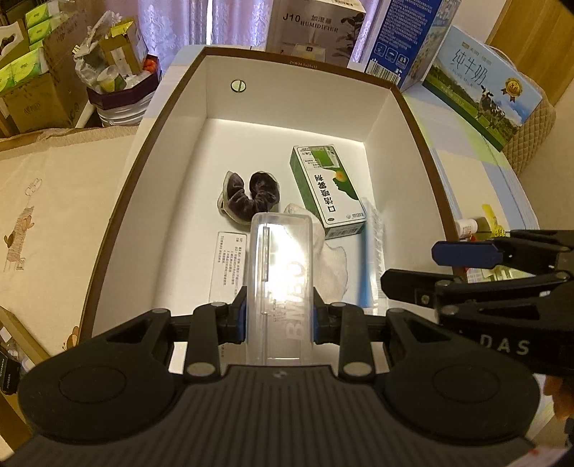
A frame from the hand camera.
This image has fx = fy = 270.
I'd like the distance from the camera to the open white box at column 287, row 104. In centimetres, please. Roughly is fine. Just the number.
33

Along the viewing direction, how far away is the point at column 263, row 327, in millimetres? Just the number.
110

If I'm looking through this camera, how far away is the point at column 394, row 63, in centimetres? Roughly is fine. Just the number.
43

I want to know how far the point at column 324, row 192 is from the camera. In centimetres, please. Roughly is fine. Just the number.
28

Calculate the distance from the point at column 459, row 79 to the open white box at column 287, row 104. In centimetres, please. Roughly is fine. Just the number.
48

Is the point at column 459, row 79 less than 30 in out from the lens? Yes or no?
yes

